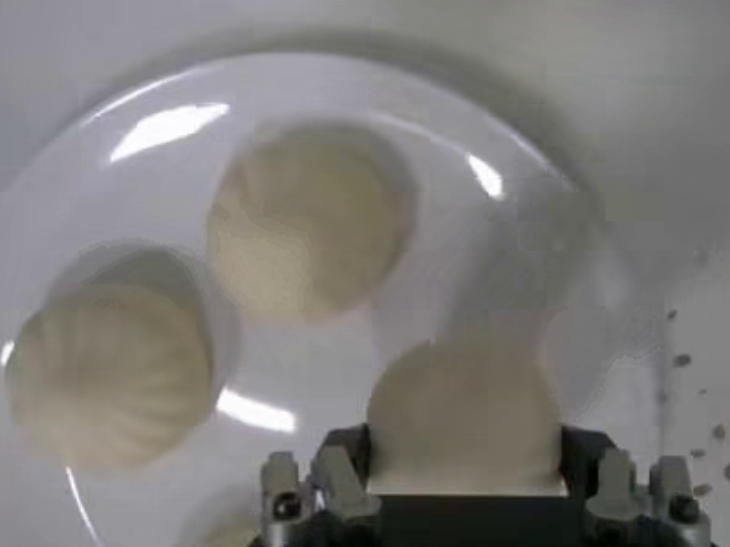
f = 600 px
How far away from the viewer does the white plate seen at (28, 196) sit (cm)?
29.5 cm from the camera.
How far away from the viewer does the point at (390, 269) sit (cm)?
30.1 cm from the camera.
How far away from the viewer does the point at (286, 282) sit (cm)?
30.5 cm from the camera.
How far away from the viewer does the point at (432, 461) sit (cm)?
20.4 cm from the camera.
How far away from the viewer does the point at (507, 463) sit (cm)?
20.1 cm from the camera.
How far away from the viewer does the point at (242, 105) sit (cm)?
28.8 cm from the camera.
